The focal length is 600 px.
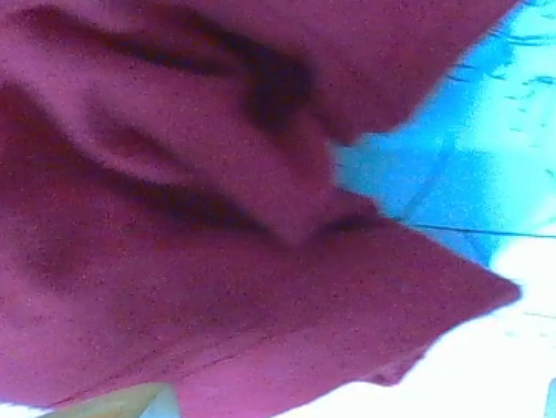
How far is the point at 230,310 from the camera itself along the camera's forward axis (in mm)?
115

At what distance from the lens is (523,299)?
5.24 inches

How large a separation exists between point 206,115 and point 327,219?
3.0cm

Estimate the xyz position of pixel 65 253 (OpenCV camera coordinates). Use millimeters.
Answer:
(-38, 8, 115)

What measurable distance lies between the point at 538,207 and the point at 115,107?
90 mm

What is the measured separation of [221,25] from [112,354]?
0.212ft

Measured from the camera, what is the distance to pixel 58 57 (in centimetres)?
11.4

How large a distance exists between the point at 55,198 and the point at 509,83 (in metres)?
0.09

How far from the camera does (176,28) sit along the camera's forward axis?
11.3cm

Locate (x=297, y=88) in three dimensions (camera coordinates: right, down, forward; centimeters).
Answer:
(0.4, -2.3, 11.5)

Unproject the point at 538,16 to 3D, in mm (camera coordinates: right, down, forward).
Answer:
(54, -40, 117)

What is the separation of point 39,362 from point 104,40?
0.201ft

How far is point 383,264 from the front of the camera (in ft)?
0.37

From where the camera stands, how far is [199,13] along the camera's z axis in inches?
4.37

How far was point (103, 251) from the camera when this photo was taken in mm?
115

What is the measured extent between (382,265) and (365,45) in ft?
0.14

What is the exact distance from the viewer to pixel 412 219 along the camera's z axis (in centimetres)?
13.2

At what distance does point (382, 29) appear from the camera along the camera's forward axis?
0.11m
